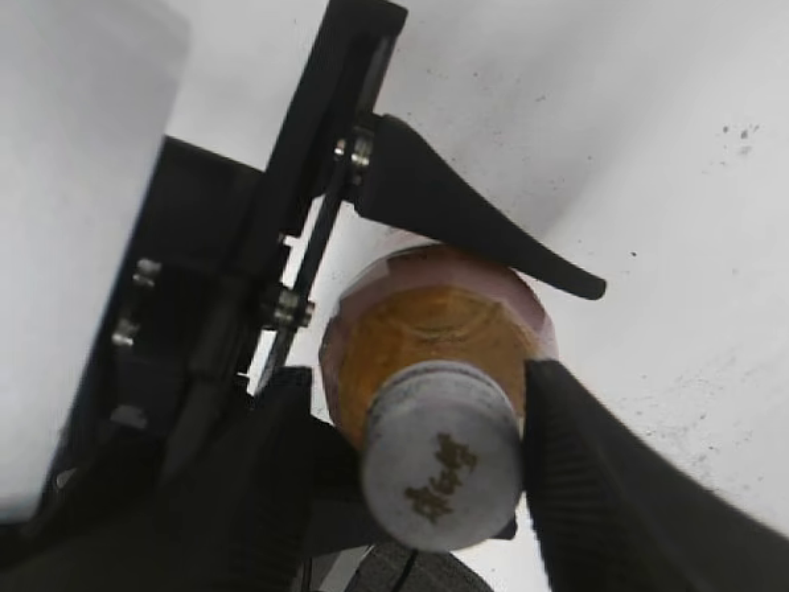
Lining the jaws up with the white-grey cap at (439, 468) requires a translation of 0.3 centimeters right and 0.2 centimeters down.
